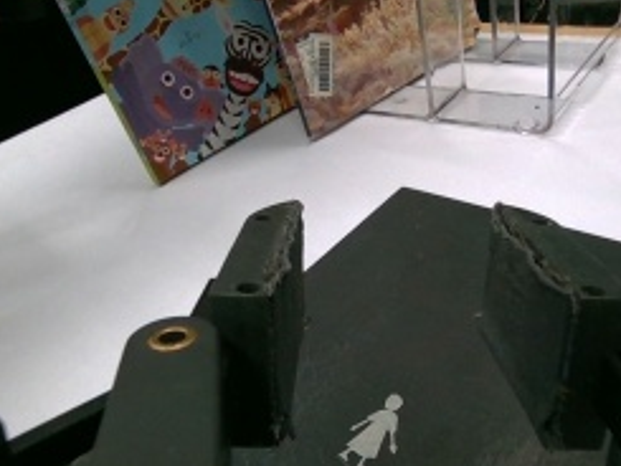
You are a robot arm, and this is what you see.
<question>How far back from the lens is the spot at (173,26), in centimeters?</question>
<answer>36.3</answer>
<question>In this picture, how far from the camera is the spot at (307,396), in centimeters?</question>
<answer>16.2</answer>
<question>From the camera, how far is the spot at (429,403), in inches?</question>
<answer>5.9</answer>
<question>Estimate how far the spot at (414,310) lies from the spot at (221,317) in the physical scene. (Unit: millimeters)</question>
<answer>114</answer>
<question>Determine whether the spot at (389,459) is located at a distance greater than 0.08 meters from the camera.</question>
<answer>yep</answer>
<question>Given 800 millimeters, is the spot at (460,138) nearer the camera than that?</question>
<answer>yep</answer>
